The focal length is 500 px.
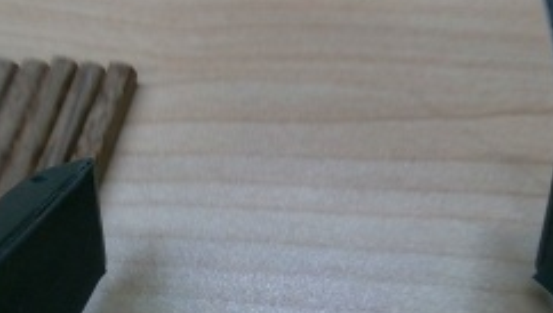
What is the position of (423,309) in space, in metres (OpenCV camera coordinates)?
(0.030, 0.031, 0.102)

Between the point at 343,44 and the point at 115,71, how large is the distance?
6.1cm

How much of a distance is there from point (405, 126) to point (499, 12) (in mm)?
49

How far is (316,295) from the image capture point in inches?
4.07

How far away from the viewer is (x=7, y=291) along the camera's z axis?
0.205ft

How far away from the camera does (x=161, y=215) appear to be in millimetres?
112

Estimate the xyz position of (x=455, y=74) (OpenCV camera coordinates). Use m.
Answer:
(0.047, -0.022, 0.130)

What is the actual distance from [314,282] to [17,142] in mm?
76

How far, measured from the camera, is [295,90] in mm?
128

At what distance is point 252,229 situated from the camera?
110mm

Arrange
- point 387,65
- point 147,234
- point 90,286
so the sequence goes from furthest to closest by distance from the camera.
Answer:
point 387,65 → point 147,234 → point 90,286

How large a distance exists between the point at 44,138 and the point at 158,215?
3.3 cm

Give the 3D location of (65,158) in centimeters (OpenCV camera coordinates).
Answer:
(-4.9, 0.1, 11.3)

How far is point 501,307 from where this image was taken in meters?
0.10

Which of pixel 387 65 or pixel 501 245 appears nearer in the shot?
pixel 501 245

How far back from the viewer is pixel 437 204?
4.43 inches

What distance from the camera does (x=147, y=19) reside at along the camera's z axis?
0.14 meters

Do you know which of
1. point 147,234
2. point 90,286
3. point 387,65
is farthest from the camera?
point 387,65

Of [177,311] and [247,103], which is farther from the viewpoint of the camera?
[247,103]

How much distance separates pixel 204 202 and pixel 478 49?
0.275 feet

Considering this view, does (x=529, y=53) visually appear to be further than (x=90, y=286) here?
Yes

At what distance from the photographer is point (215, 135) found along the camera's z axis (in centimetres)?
12.2
